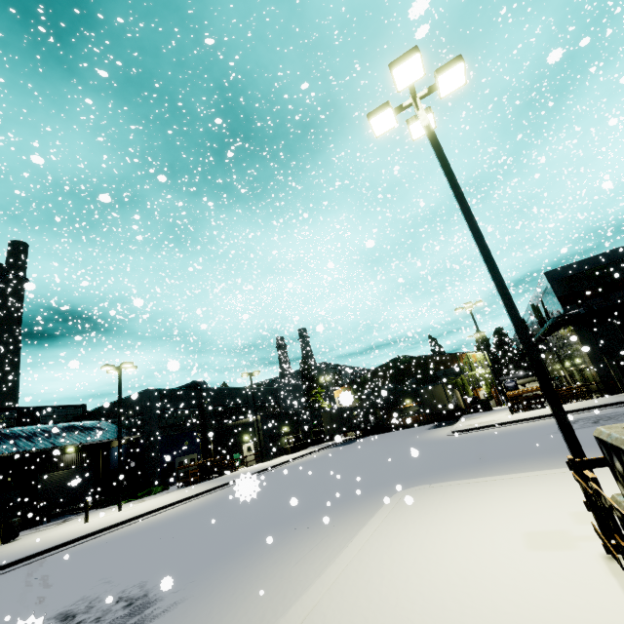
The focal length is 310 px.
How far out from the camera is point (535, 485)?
312 inches

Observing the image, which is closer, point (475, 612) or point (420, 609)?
point (475, 612)

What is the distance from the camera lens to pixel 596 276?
86.2 ft

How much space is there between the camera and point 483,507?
23.7 feet

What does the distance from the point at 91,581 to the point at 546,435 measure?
63.0 ft

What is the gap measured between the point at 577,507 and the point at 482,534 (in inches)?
81.1

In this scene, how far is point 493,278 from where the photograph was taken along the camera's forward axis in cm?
628

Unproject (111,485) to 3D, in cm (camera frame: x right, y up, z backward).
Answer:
(-2185, -1888, -3403)

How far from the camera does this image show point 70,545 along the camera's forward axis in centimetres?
1434

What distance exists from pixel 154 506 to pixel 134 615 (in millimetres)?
15478

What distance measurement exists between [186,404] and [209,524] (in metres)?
27.0

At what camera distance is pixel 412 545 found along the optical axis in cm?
608

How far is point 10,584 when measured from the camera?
34.8ft

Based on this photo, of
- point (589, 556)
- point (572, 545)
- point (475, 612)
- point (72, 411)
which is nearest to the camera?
point (475, 612)

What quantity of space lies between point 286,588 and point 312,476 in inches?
544

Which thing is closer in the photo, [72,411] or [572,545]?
[572,545]

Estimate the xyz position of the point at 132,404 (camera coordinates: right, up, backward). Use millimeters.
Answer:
(-20162, -10327, -34969)

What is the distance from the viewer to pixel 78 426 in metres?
32.7

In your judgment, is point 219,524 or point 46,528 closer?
point 219,524

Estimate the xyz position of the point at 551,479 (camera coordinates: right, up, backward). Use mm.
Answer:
(6209, -4338, -8094)

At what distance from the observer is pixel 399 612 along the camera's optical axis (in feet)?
13.7

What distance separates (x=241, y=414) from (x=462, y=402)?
3161cm

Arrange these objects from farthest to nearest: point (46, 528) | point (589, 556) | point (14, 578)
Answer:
point (46, 528)
point (14, 578)
point (589, 556)
